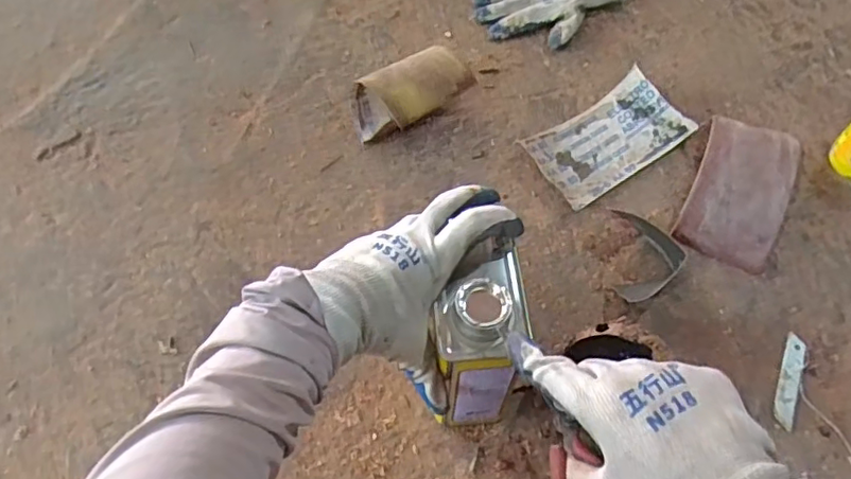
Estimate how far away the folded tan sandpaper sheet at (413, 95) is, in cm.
70.1
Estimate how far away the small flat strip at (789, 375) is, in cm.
56.7
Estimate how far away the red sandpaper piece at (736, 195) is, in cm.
65.8
